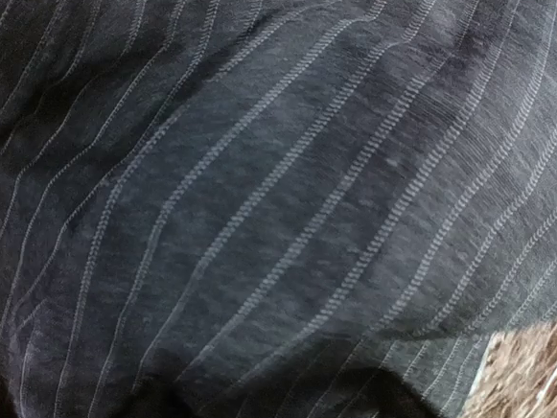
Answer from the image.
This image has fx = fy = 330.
How far is the spot at pixel (329,172) from me, looking through this camera? A rough figure will do.
4 inches
The spot at pixel (443,125) — depth? A rough figure will do.
4 inches
Say the depth of the striped cloth @ (256,179). A rough figure will do.
4 inches
How far does the camera sit from the spot at pixel (212,149)? A rough figure will do.
3 inches
How far from the camera would you say the spot at pixel (272,269) is? A rough figure will do.
3 inches
